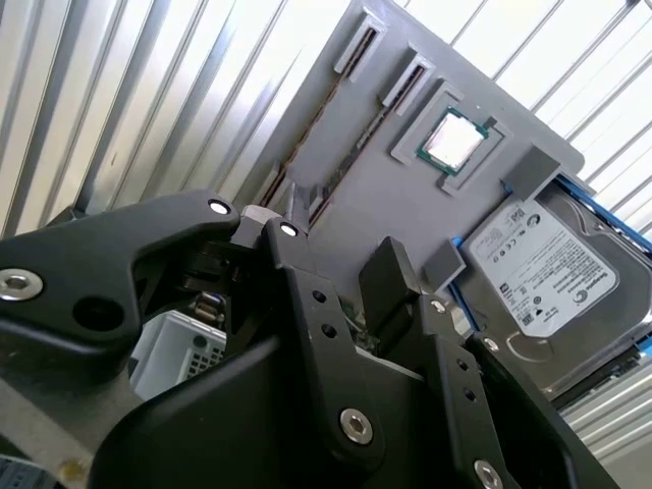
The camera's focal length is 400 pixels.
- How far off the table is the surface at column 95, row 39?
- 0 mm
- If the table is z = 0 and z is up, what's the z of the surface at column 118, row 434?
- 248 mm
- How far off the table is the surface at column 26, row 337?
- 242 mm
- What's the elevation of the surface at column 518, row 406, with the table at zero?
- 217 mm
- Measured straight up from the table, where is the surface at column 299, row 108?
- 0 mm
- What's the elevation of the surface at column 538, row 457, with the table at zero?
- 230 mm
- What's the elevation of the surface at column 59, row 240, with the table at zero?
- 221 mm
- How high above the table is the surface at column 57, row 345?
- 241 mm
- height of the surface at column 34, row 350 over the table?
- 242 mm
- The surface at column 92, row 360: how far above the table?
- 241 mm
